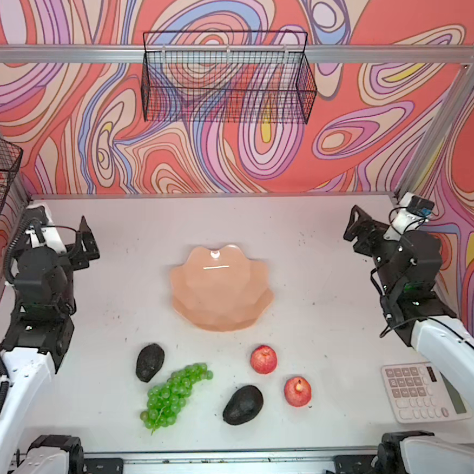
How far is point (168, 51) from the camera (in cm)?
90.2
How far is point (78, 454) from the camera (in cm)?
67.1
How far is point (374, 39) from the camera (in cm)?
93.8
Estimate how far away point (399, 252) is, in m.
0.64
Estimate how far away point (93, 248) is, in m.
0.72
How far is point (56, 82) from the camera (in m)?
0.99
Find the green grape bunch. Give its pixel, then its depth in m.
(165, 400), 0.798 m
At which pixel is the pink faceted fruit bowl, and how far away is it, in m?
(224, 289), 1.005 m
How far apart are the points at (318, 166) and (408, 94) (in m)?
0.30
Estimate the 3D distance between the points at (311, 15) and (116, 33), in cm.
44.4
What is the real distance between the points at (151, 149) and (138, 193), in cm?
17.8
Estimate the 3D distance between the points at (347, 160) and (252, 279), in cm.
49.2
